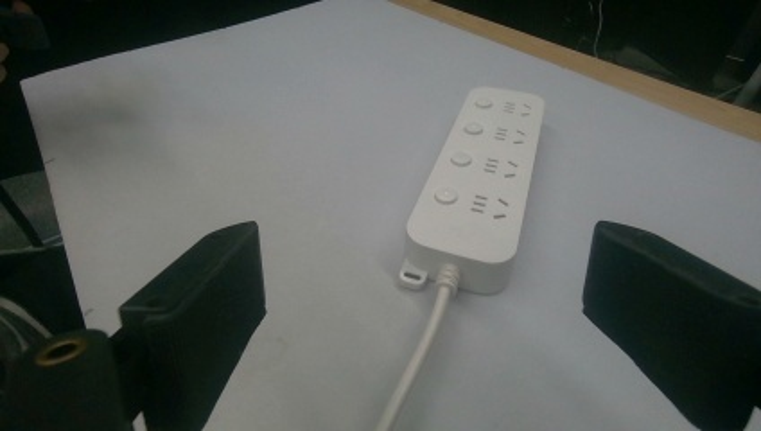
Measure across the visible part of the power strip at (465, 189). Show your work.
Actual span ≈ 6.4 cm
Endpoints: (428, 183), (525, 201)
Span in the image = √((525 - 428)² + (201 - 183)²) = 99 px
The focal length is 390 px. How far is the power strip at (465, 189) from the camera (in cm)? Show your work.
Depth = focal length · actual span / span in the image = 390 · 6.4 / 99 = 25.2 cm
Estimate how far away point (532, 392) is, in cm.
19.9
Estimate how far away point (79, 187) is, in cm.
32.2
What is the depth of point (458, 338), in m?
0.221
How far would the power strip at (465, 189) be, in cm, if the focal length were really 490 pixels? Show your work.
Depth = focal length · actual span / span in the image = 490 · 6.4 / 99 = 31.7 cm
